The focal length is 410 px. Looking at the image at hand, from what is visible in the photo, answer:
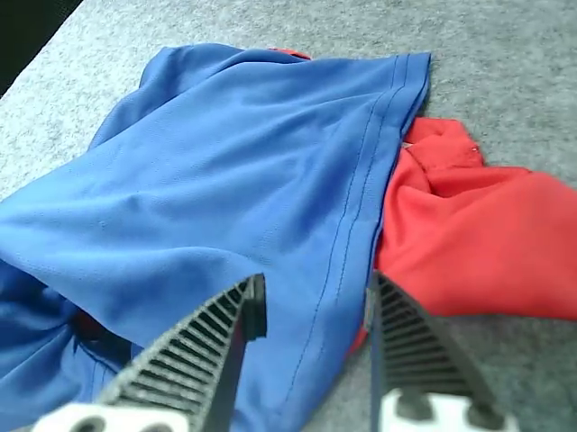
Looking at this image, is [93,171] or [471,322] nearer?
[471,322]

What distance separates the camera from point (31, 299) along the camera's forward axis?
0.19 m

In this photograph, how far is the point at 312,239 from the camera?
0.642 feet

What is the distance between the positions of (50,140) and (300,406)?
27.5cm

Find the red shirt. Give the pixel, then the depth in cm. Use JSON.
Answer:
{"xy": [468, 243], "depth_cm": 16.4}

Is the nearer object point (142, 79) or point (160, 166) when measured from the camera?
point (160, 166)

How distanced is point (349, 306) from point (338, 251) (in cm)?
2.7

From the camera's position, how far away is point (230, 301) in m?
0.12

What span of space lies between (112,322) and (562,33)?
0.917 ft

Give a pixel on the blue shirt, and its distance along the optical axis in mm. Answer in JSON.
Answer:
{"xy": [206, 188], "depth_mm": 214}

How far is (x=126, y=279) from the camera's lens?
180 mm

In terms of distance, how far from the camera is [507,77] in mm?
225

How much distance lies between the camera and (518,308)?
16.0 centimetres

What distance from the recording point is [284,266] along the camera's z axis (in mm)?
193

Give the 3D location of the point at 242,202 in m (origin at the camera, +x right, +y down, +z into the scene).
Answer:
(-0.023, -0.007, 0.210)

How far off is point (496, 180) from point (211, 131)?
5.80 inches

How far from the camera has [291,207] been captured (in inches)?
7.95

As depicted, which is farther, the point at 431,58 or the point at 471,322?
the point at 431,58

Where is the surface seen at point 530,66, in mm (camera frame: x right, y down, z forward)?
(134, -83, 224)
